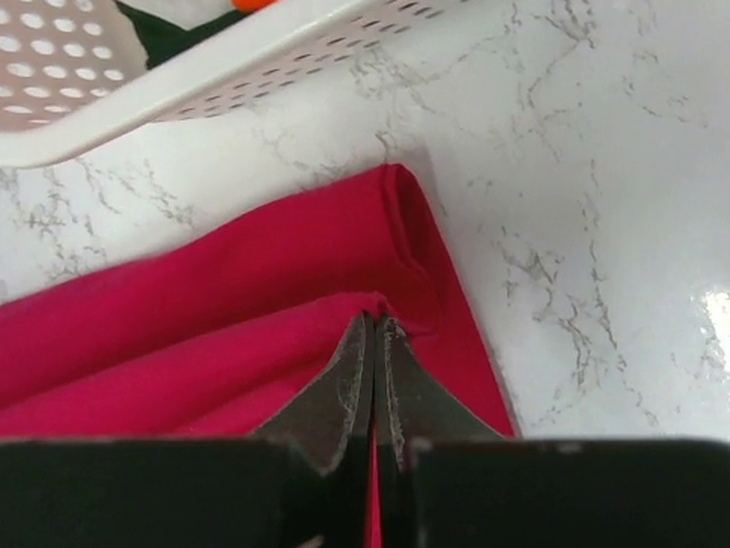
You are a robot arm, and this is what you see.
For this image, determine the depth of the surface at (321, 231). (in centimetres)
19.8
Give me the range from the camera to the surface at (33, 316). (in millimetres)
270
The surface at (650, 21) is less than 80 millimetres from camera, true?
no
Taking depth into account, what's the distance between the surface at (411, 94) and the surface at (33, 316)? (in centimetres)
19.7
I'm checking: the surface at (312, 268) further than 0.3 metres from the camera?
no
